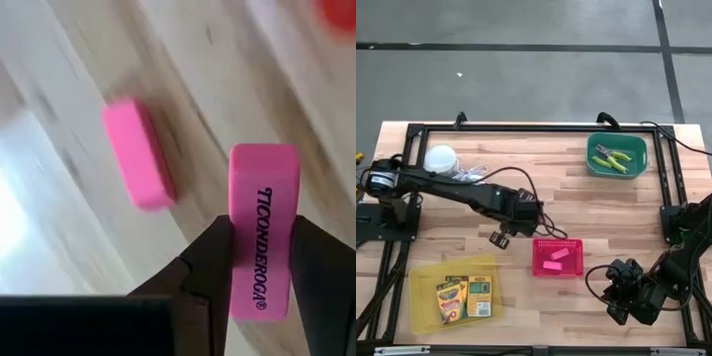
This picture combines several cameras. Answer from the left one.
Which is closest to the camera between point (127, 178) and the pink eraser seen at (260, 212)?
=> The pink eraser seen at (260, 212).
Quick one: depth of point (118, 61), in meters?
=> Approximately 0.173 meters.
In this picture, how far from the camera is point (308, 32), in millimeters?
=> Approximately 136 millimeters.
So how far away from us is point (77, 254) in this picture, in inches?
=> Approximately 8.2 inches.
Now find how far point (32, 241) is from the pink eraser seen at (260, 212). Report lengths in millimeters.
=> Approximately 176 millimeters.
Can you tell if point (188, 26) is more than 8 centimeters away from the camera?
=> Yes.
